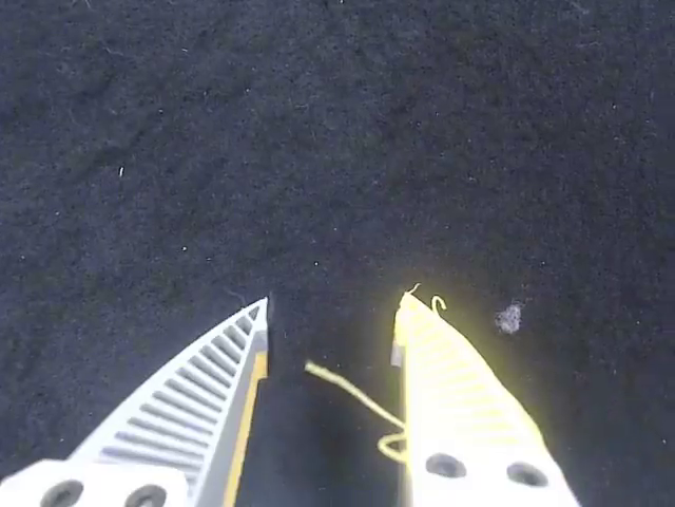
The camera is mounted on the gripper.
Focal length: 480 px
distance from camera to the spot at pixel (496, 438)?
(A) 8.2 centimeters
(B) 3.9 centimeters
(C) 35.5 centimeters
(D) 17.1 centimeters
A
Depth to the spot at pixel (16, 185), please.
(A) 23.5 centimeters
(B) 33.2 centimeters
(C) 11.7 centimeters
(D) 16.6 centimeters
D
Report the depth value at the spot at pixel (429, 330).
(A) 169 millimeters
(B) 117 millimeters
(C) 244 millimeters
B
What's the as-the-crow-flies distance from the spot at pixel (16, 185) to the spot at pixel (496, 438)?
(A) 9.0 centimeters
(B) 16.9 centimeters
B
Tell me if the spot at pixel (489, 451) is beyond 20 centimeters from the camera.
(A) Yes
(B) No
B
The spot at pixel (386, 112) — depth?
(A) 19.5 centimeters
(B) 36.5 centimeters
A
